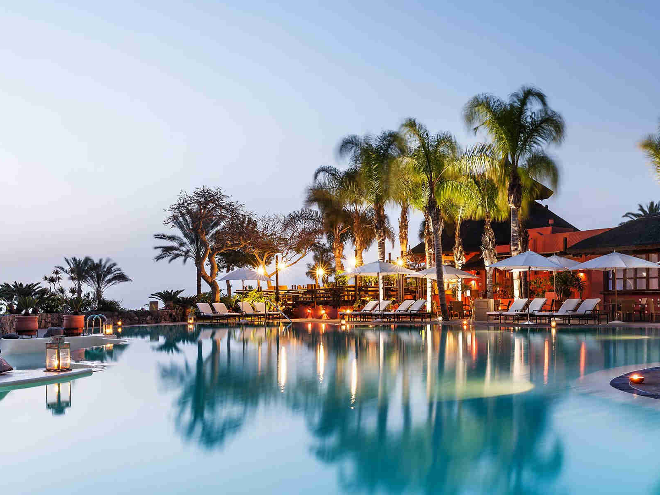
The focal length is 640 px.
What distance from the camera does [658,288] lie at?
25.0m

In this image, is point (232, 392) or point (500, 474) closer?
point (500, 474)

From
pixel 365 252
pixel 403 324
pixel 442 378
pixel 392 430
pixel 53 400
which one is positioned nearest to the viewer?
pixel 392 430

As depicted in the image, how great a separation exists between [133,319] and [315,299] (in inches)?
308

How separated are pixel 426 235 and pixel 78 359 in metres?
17.1

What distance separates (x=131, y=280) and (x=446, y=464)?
3566 centimetres

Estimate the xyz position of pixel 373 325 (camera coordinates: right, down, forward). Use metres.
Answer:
(1.48, 2.66, 21.89)

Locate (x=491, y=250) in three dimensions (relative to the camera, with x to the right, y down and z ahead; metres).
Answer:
(6.07, 0.10, 24.15)

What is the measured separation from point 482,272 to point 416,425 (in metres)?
26.8

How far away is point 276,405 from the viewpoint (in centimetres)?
662

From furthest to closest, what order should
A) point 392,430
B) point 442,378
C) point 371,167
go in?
1. point 371,167
2. point 442,378
3. point 392,430

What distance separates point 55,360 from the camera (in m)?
9.07

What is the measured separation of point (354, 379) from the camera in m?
8.46

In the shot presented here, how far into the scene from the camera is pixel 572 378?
27.3 feet

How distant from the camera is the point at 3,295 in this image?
2114 cm

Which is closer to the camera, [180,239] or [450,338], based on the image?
[450,338]

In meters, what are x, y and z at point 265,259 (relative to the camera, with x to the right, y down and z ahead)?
(-3.30, 0.60, 32.78)

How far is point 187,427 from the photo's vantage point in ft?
18.4

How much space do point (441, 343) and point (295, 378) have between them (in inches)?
249

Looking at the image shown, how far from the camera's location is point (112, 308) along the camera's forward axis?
2431 centimetres

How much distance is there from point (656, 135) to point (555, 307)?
7231 millimetres

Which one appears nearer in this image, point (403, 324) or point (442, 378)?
point (442, 378)

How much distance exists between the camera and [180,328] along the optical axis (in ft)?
74.2
